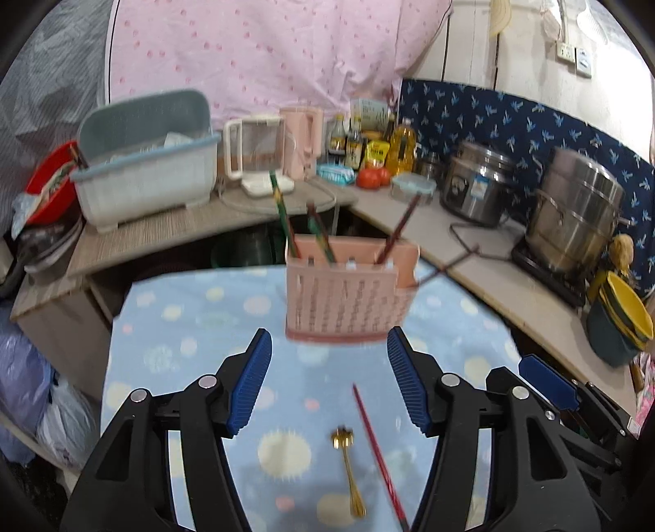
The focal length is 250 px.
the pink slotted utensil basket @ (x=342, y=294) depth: 32 cm
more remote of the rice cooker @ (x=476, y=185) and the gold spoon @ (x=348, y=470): the rice cooker
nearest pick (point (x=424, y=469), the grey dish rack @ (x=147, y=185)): point (x=424, y=469)
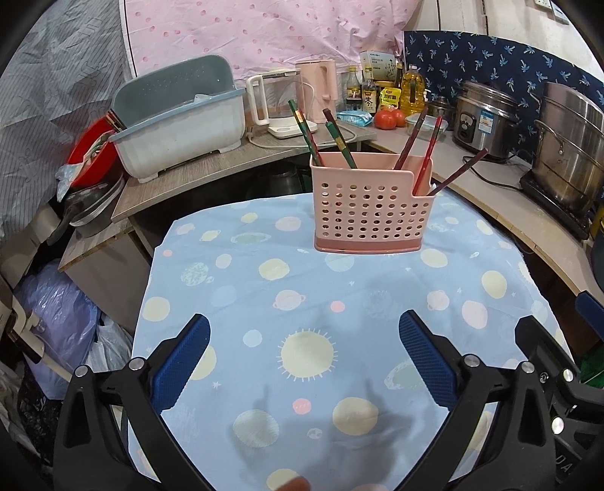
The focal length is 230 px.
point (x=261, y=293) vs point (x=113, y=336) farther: point (x=113, y=336)
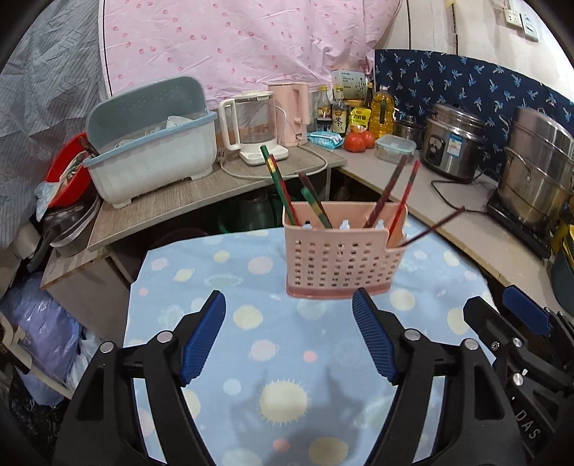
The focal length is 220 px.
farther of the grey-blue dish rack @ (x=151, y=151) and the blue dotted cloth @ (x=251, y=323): the grey-blue dish rack
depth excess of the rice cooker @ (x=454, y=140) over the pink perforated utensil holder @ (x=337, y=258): 24 cm
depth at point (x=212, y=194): 52 cm
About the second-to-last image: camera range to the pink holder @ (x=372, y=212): 32 cm
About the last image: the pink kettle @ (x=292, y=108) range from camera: 68 cm
